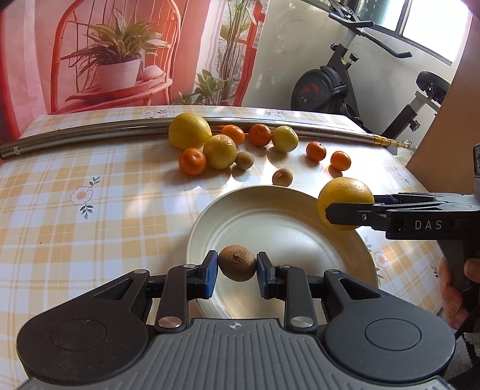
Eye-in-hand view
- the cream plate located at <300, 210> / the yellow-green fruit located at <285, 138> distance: 14.4 centimeters
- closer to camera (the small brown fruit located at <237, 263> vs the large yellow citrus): the small brown fruit
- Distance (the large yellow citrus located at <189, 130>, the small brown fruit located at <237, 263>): 21.5 centimeters
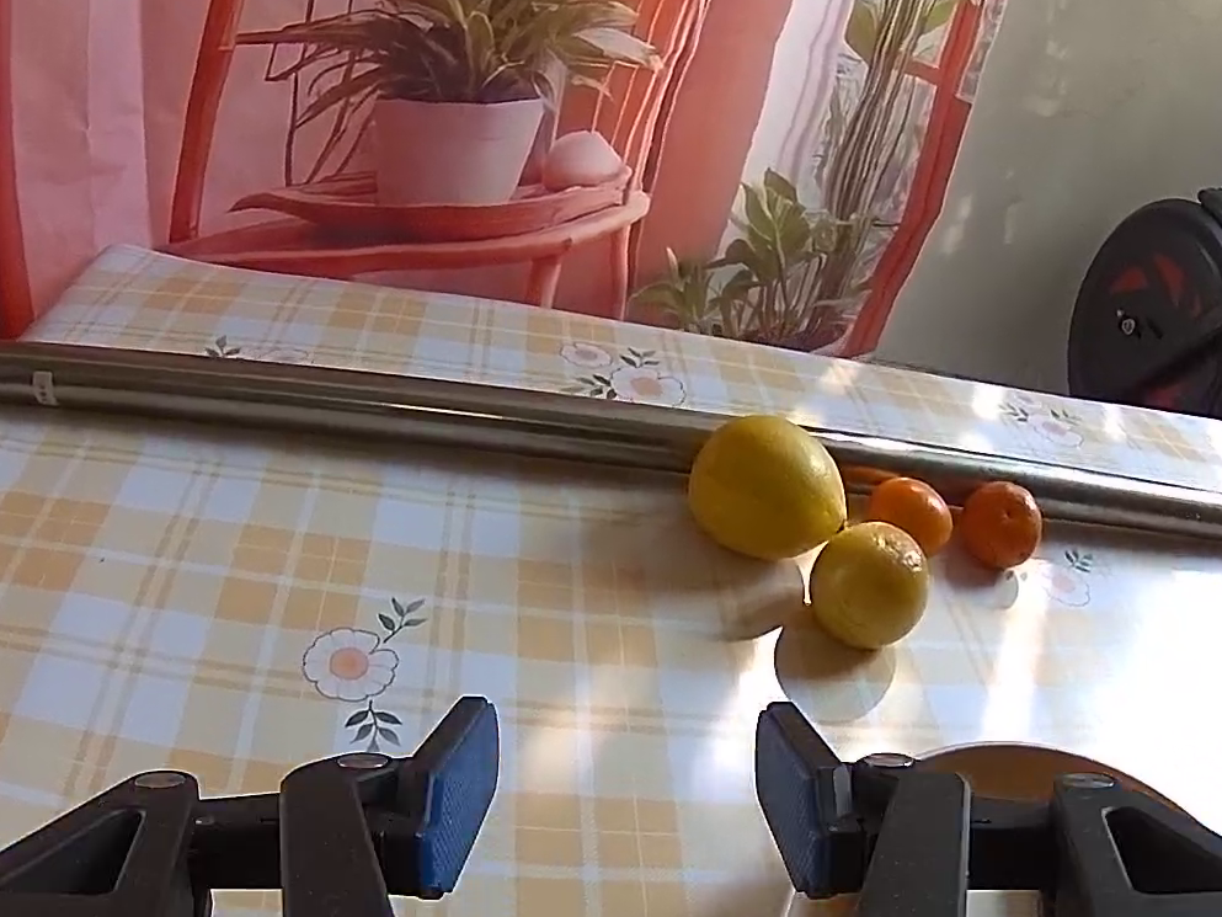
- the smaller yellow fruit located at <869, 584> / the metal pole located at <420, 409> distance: 19.1 centimeters
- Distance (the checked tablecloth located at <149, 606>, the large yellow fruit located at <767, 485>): 22.8 centimeters
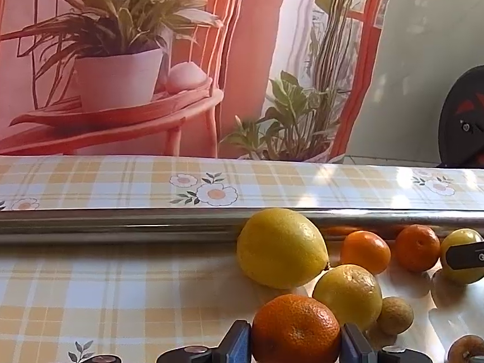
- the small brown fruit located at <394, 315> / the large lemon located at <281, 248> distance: 8.8 centimeters
